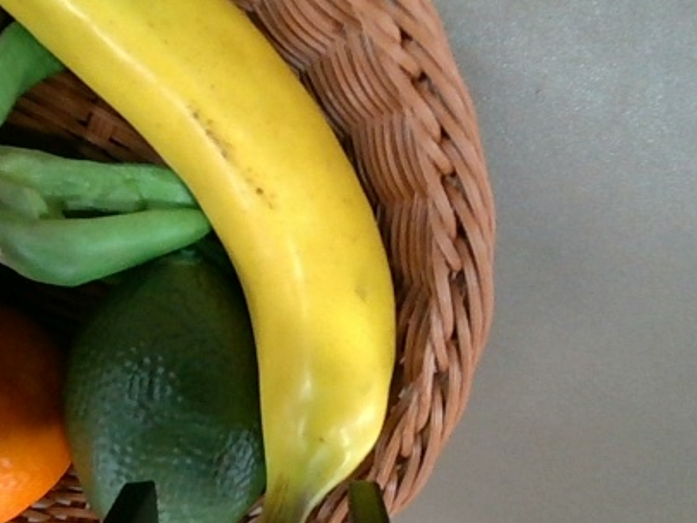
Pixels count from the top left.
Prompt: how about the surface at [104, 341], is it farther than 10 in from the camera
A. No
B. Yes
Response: A.

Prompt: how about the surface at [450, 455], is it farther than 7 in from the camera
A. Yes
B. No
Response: A.

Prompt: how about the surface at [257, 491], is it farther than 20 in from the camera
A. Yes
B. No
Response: B.

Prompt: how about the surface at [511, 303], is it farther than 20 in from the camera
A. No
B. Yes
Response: A.

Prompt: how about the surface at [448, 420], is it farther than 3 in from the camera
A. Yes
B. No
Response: A.

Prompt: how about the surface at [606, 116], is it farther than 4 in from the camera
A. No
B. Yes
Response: B.

